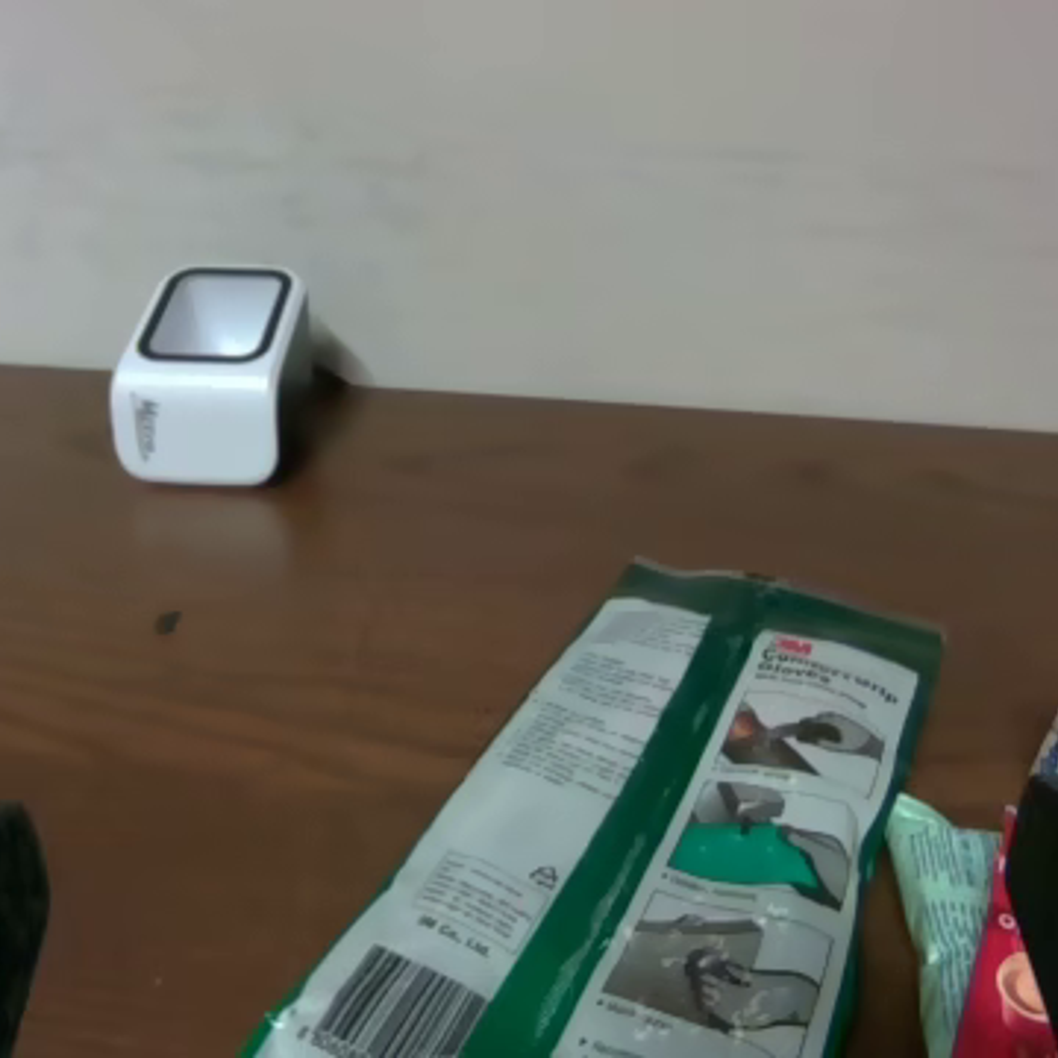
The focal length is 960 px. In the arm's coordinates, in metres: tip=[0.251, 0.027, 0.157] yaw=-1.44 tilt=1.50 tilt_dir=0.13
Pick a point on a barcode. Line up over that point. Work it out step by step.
Barcode: at (404, 1012)
Where the gripper would land: below the image
Gap right in the image ≈ -0.027 m
Gap up in the image ≈ 0.086 m
Image right, in the arm's axes = (cos(yaw), sin(yaw)) = (cos(-1.44), sin(-1.44)) = (0.130, -0.991)
Image up, in the arm's axes = (-sin(yaw), cos(yaw)) = (0.991, 0.130)
Move = gap right × image right + gap up × image up = -0.027 × (0.130, -0.991) + 0.086 × (0.991, 0.130) = (0.082, 0.038) m
Goal = tip + move = (0.251, 0.027) + (0.082, 0.038) = (0.333, 0.065) m
Distance to move = √(0.082² + 0.038²) = 0.090 m
Lined up to begin with (within 0.02 m)? 0.090 ≥ 0.02, so no
